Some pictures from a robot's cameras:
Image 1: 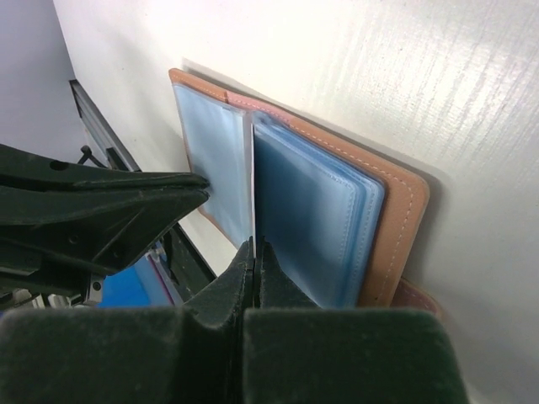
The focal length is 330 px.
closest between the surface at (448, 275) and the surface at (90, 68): surface at (448, 275)
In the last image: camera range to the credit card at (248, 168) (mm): 154
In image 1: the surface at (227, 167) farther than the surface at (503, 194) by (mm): 98
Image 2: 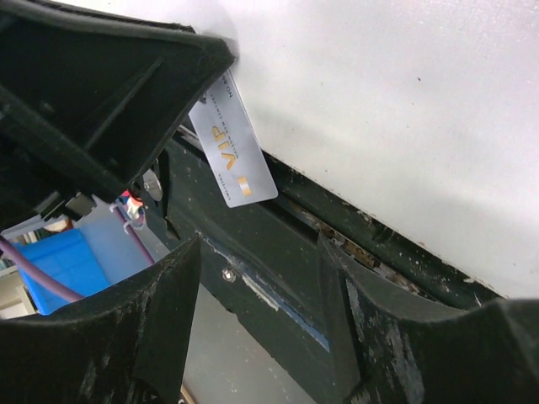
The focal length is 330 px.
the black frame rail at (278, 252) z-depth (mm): 197
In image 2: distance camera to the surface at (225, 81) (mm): 171
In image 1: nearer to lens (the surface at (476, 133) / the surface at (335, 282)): surface at (476, 133)
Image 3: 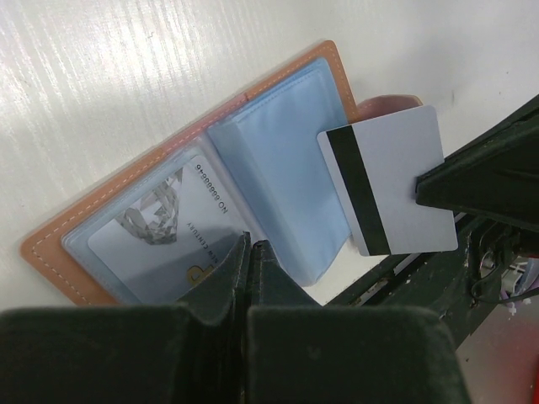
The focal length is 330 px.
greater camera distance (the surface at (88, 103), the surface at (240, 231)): surface at (240, 231)
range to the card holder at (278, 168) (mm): 149
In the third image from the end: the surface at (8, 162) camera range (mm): 170
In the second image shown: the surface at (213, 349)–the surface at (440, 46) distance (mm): 332
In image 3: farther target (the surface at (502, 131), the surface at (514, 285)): surface at (514, 285)
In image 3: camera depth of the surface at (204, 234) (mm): 137
